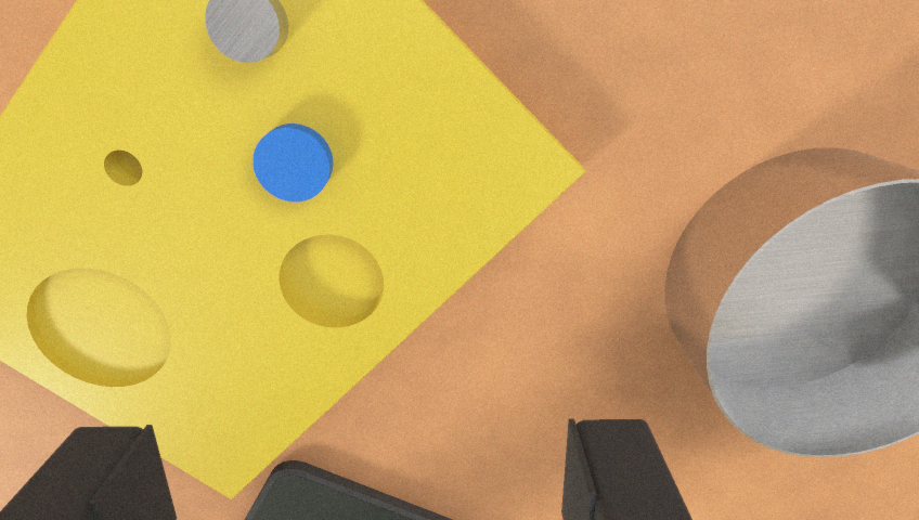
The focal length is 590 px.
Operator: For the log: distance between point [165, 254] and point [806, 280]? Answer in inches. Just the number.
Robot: 9
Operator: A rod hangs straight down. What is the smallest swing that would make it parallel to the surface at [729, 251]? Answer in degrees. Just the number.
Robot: 2
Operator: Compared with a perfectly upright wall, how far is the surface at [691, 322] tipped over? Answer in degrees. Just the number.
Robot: 2
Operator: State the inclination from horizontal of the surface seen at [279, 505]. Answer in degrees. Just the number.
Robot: 0
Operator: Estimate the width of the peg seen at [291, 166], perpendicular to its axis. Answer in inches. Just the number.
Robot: 1
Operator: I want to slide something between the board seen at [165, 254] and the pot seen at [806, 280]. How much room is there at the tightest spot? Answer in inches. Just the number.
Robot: 2
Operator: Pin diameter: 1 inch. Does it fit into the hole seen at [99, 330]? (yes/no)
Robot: yes
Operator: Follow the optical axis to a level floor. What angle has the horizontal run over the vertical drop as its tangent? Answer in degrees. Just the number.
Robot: 24
